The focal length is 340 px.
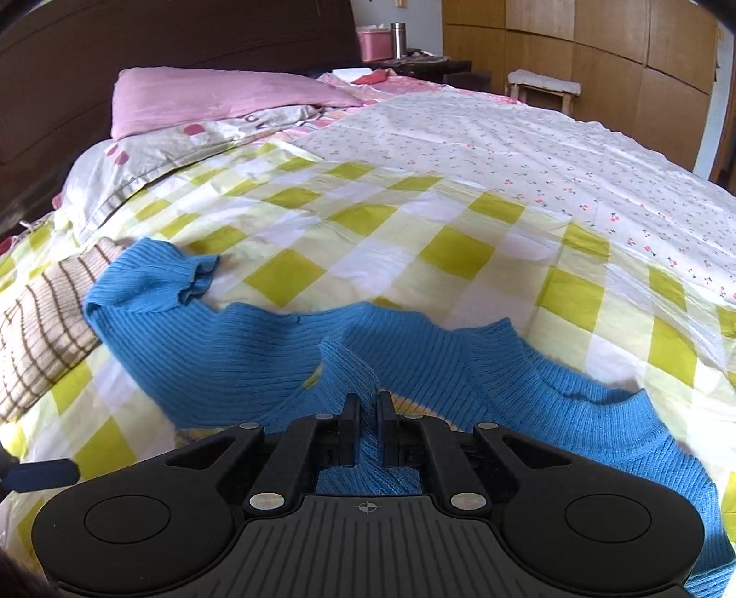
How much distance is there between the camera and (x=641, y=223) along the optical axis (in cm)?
35.3

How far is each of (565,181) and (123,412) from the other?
24.03 inches

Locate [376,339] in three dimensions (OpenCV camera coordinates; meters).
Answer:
(0.005, 0.014, 0.229)

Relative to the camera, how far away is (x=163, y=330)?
0.249 meters

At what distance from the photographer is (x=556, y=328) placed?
236mm

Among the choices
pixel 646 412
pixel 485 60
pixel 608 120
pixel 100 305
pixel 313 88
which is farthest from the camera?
pixel 485 60

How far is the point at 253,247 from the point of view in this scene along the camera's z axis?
1.077 feet

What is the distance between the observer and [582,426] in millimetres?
172

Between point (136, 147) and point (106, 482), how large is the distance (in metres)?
0.683

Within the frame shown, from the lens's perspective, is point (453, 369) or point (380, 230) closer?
point (453, 369)

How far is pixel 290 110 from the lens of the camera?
2.276ft

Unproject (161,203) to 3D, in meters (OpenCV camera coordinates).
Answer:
(-0.330, -0.183, 0.453)

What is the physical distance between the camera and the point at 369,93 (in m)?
0.876

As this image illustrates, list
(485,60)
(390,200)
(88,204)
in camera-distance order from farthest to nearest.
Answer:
1. (485,60)
2. (88,204)
3. (390,200)

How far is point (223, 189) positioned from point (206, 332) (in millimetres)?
312

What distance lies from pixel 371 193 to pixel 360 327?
0.231 meters

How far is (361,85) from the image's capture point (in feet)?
3.069

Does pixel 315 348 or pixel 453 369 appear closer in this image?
pixel 453 369

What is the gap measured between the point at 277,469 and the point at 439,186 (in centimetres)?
39.9

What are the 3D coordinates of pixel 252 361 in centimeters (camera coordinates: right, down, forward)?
(-7.5, 2.8, 21.4)

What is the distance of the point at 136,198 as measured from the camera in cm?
47.4

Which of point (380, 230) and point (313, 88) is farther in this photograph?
point (313, 88)

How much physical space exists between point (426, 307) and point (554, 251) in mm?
157
